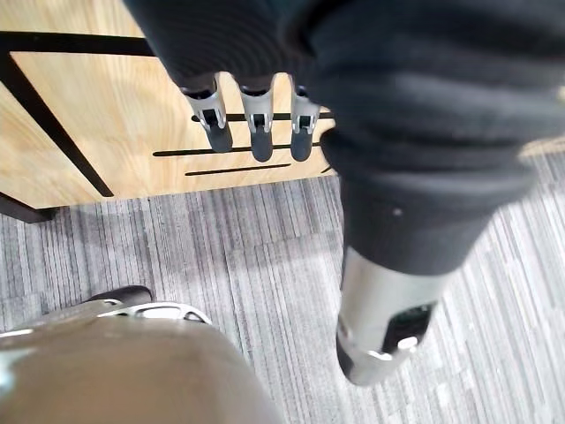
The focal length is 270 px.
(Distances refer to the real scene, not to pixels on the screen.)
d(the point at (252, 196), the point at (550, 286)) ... 1.130 m
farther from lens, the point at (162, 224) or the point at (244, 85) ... the point at (162, 224)
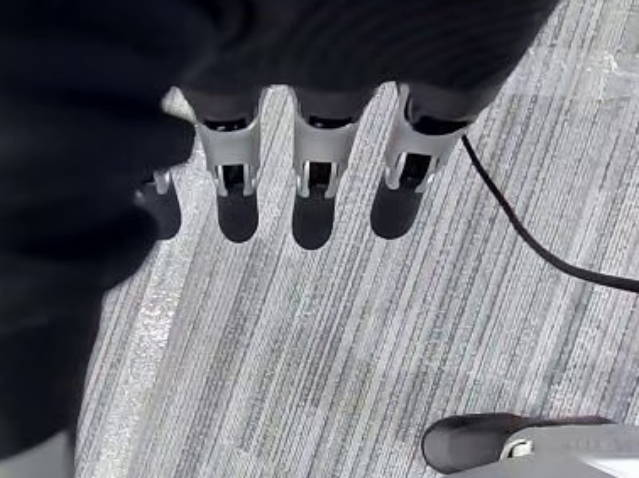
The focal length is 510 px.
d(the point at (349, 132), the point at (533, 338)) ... 0.486 m
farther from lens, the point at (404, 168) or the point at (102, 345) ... the point at (102, 345)
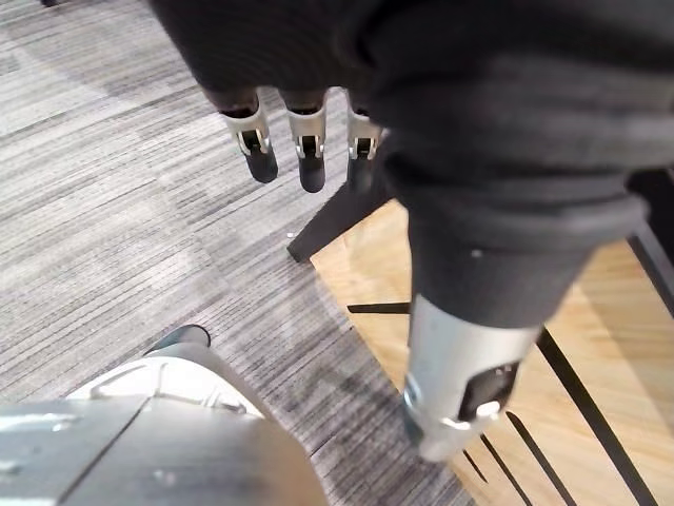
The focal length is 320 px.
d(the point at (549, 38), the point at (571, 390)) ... 0.240 m
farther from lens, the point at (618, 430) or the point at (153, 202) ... the point at (153, 202)
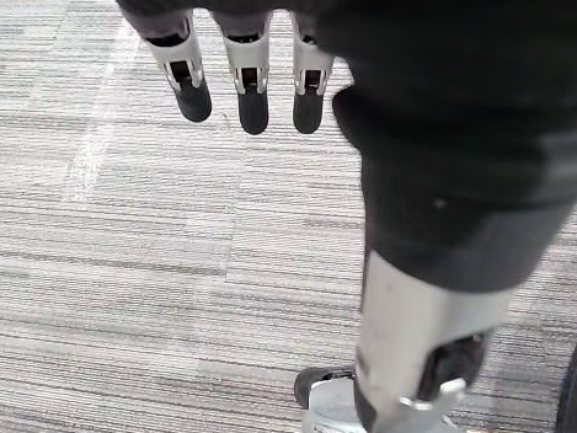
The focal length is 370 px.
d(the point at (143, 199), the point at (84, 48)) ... 0.427 m
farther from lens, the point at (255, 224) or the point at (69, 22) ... the point at (69, 22)
